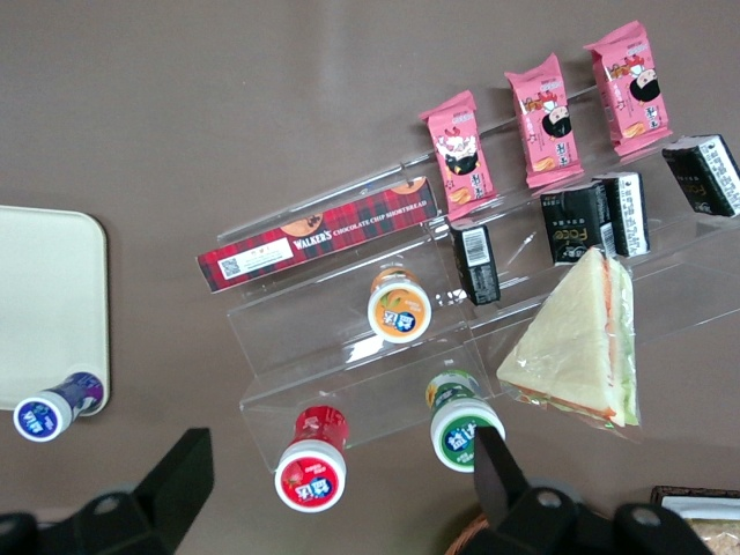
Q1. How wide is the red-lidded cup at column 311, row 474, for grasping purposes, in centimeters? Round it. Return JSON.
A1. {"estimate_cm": 5}

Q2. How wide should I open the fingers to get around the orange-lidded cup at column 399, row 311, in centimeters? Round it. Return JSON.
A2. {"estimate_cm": 6}

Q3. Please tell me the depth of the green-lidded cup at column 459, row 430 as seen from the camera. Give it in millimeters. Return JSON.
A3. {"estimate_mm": 336}

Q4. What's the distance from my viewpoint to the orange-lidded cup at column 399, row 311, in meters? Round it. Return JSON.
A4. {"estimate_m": 0.38}

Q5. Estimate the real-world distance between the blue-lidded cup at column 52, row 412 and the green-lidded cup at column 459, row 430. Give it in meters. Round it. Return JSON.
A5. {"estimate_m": 0.46}

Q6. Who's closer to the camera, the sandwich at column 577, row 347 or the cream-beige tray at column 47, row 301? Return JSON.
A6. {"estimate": "sandwich"}

